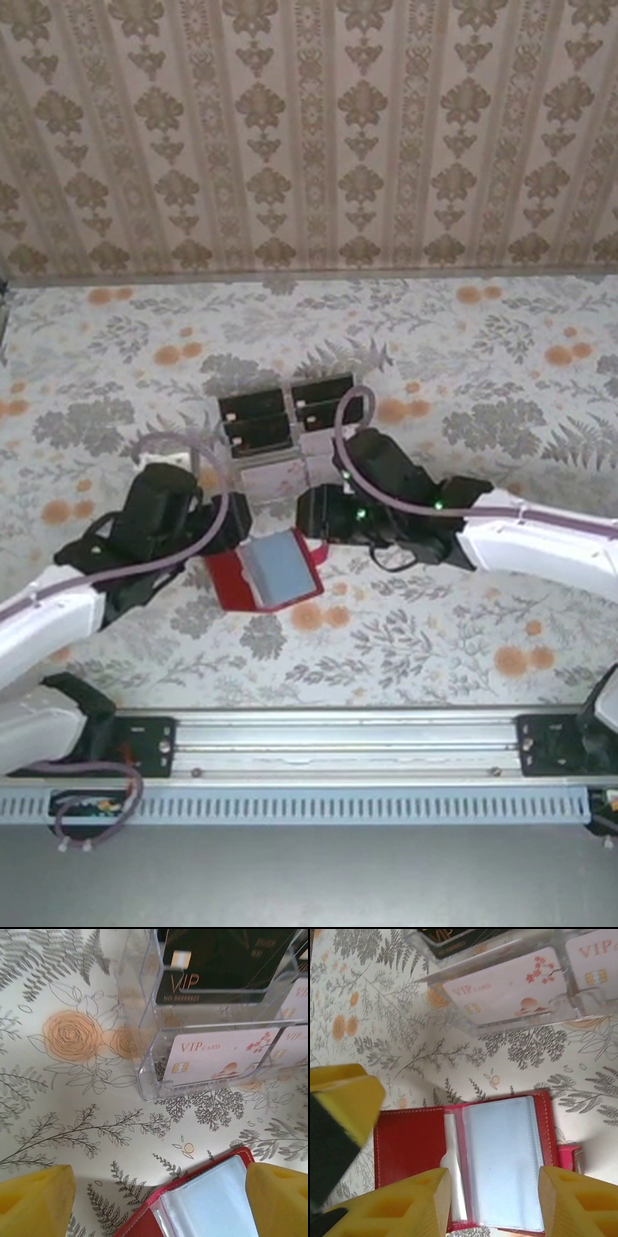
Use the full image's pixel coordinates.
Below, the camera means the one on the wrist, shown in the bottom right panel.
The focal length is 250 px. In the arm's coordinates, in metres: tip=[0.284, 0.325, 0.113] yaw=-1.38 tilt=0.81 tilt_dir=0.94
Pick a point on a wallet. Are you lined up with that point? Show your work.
Wallet: at (413, 1141)
Spot straight below the gripper: (571, 1148)
Offset right in the image ~ -0.119 m
Offset up in the image ~ 0.002 m
Image right, in the arm's axes = (cos(yaw), sin(yaw)) = (cos(-1.38), sin(-1.38)) = (0.190, -0.982)
Image up, in the arm's axes = (-sin(yaw), cos(yaw)) = (0.982, 0.190)
Move = offset right * image right + offset up * image up = -0.119 * (0.190, -0.982) + 0.002 * (0.982, 0.190) = (-0.021, 0.117) m
Target = tip + move = (0.284, 0.325) + (-0.021, 0.117) = (0.263, 0.442) m
Length of the move = sqrt((-0.021)**2 + 0.117**2) = 0.119 m
Lined up (within 0.02 m)? 0.119 >= 0.02, so no
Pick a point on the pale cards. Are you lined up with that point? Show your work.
Pale cards: at (508, 987)
Spot straight below the gripper: (571, 1148)
Offset right in the image ~ -0.027 m
Offset up in the image ~ 0.108 m
Image right, in the arm's axes = (cos(yaw), sin(yaw)) = (cos(-1.38), sin(-1.38)) = (0.190, -0.982)
Image up, in the arm's axes = (-sin(yaw), cos(yaw)) = (0.982, 0.190)
Move = offset right * image right + offset up * image up = -0.027 * (0.190, -0.982) + 0.108 * (0.982, 0.190) = (0.101, 0.047) m
Target = tip + move = (0.284, 0.325) + (0.101, 0.047) = (0.385, 0.372) m
Length of the move = sqrt(0.101**2 + 0.047**2) = 0.111 m
Lined up (within 0.02 m)? 0.111 >= 0.02, so no
